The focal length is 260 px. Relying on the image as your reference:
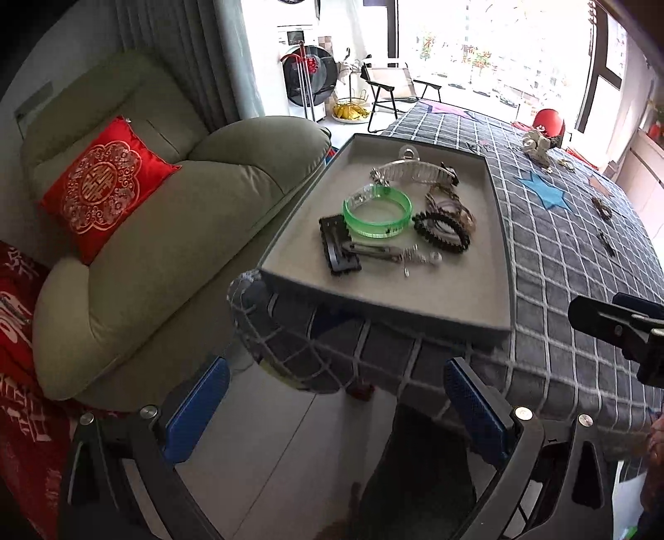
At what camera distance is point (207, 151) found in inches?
26.39

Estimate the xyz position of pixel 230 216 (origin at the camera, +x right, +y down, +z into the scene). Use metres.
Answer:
(-0.213, -0.138, 0.480)

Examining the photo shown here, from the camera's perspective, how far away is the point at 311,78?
1397 millimetres

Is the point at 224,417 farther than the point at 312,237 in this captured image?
Yes

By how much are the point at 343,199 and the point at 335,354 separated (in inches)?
7.12

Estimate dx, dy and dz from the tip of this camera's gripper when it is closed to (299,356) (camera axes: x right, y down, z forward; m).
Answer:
(-0.039, 0.045, 0.145)

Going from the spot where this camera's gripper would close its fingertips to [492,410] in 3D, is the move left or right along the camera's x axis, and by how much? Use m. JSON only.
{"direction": "right", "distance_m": 0.053}

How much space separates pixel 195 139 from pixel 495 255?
3.388ft

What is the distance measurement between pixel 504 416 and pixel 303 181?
1.979 ft

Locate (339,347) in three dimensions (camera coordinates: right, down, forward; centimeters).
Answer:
(0.4, 5.1, 20.3)

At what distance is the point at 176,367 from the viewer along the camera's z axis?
1.607ft

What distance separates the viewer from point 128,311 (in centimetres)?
37.1

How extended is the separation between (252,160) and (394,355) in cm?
54.2

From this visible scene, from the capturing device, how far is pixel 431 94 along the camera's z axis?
142.1 centimetres

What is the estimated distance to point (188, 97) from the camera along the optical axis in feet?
2.267

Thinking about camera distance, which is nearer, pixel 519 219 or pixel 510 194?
pixel 519 219

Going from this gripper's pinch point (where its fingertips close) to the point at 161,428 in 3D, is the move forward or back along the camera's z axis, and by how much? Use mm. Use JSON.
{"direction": "back", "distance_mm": 75}

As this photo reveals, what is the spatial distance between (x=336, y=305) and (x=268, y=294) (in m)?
0.067

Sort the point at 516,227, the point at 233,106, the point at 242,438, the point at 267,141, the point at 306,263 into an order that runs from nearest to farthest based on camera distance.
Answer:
the point at 306,263
the point at 516,227
the point at 267,141
the point at 242,438
the point at 233,106

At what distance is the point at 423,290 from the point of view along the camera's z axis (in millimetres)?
215

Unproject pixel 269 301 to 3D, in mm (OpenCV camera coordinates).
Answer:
(-58, 15, 225)

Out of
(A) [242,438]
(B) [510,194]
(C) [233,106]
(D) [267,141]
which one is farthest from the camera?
(C) [233,106]

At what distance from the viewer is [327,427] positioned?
63.2cm

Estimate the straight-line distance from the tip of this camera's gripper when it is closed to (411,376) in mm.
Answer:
87

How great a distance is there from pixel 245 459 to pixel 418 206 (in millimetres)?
751

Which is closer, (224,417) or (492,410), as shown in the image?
(492,410)

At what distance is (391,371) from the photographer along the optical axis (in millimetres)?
187
